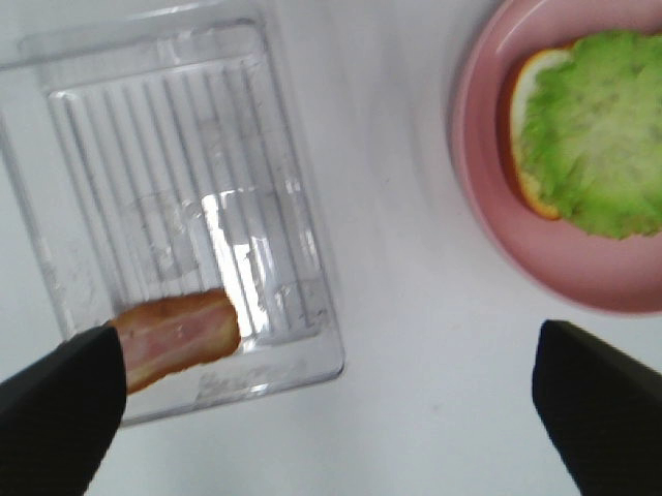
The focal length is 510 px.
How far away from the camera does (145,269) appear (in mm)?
298

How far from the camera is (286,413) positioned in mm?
317

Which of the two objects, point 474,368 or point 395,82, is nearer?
point 395,82

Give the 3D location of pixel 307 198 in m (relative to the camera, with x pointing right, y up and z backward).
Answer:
(-0.013, 0.016, -0.300)

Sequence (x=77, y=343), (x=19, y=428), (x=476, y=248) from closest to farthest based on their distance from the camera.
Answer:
(x=19, y=428)
(x=77, y=343)
(x=476, y=248)

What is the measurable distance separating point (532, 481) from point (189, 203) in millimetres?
281

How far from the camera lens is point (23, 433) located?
8.3 cm

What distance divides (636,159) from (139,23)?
282 millimetres

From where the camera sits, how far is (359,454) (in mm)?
324

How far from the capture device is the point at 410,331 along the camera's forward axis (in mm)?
316

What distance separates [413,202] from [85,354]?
0.230 metres

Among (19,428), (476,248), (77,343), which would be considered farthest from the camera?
(476,248)

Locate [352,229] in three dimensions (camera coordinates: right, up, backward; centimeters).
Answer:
(1.4, -0.3, -30.5)

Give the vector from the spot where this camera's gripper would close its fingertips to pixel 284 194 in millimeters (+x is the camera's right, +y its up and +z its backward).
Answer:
(-26, 50, -178)

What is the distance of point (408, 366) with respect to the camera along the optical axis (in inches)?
12.56

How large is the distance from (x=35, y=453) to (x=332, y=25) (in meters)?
0.258

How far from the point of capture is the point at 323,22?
288 millimetres

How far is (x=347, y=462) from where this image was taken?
32.4cm

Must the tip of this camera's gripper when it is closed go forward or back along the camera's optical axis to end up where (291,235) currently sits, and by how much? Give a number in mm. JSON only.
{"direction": "forward", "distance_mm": 181}

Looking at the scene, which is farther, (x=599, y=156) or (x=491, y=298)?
(x=491, y=298)

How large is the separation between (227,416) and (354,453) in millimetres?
83

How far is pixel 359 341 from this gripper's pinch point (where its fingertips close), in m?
0.199

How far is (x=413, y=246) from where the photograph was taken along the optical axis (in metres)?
0.310

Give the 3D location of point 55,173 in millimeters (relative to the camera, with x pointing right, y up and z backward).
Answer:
(-152, 29, -287)

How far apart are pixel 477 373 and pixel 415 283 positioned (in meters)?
0.071

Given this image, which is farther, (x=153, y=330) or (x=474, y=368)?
(x=474, y=368)

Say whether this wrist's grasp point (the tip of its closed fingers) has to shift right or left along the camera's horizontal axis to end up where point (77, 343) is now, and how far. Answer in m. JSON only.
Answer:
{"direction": "left", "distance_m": 0.052}
